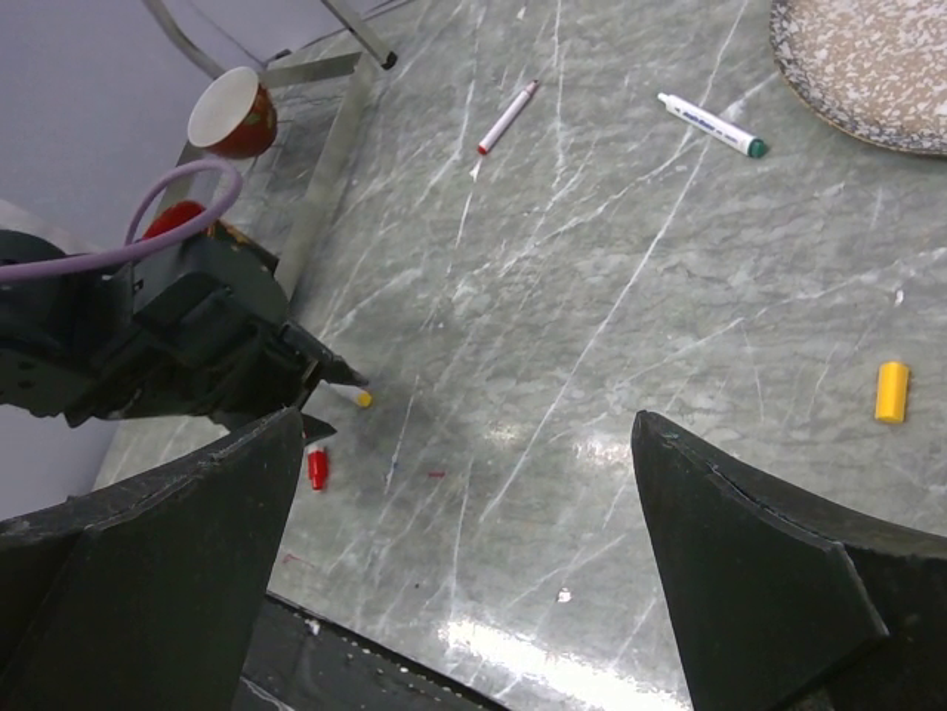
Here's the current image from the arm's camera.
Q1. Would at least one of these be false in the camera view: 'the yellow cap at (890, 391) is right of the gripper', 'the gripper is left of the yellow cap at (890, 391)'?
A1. No

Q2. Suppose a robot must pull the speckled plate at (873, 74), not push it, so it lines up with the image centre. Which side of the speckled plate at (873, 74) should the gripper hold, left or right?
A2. Left

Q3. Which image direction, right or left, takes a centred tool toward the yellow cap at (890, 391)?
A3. Right

